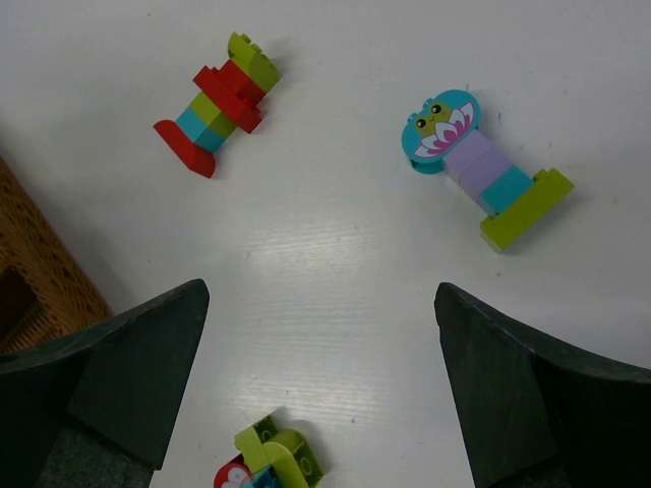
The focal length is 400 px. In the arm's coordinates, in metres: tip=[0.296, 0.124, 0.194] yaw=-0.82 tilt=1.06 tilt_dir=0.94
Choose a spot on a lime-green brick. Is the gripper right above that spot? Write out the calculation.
Lime-green brick: at (214, 117)
Spot straight below the gripper: (400, 297)
Gap right in the image ≈ -0.154 m
Gap up in the image ≈ 0.156 m
Image right, in the arm's axes = (cos(yaw), sin(yaw)) = (cos(-0.82), sin(-0.82)) = (0.682, -0.731)
Image up, in the arm's axes = (-sin(yaw), cos(yaw)) = (0.731, 0.682)
Move = gap right × image right + gap up × image up = -0.154 × (0.682, -0.731) + 0.156 × (0.731, 0.682) = (0.009, 0.219) m
Target = tip + move = (0.296, 0.124) + (0.009, 0.219) = (0.305, 0.343) m
Length of the move = √(0.009² + 0.219²) = 0.219 m
Lined up (within 0.02 m)? 0.219 ≥ 0.02, so no
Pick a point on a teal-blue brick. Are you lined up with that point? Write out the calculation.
Teal-blue brick: at (498, 197)
Spot straight below the gripper: (400, 297)
Gap right in the image ≈ 0.075 m
Gap up in the image ≈ 0.067 m
Image right, in the arm's axes = (cos(yaw), sin(yaw)) = (cos(-0.82), sin(-0.82)) = (0.682, -0.731)
Image up, in the arm's axes = (-sin(yaw), cos(yaw)) = (0.731, 0.682)
Move = gap right × image right + gap up × image up = 0.075 × (0.682, -0.731) + 0.067 × (0.731, 0.682) = (0.100, -0.009) m
Target = tip + move = (0.296, 0.124) + (0.100, -0.009) = (0.396, 0.115) m
Length of the move = √(0.100² + (-0.009)²) = 0.100 m
Lined up (within 0.02 m)? 0.100 ≥ 0.02, so no
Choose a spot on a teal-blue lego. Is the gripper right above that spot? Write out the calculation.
Teal-blue lego: at (449, 117)
Spot straight below the gripper: (400, 297)
Gap right in the image ≈ 0.044 m
Gap up in the image ≈ 0.130 m
Image right, in the arm's axes = (cos(yaw), sin(yaw)) = (cos(-0.82), sin(-0.82)) = (0.682, -0.731)
Image up, in the arm's axes = (-sin(yaw), cos(yaw)) = (0.731, 0.682)
Move = gap right × image right + gap up × image up = 0.044 × (0.682, -0.731) + 0.130 × (0.731, 0.682) = (0.125, 0.056) m
Target = tip + move = (0.296, 0.124) + (0.125, 0.056) = (0.421, 0.180) m
Length of the move = √(0.125² + 0.056²) = 0.137 m
Lined up (within 0.02 m)? 0.137 ≥ 0.02, so no
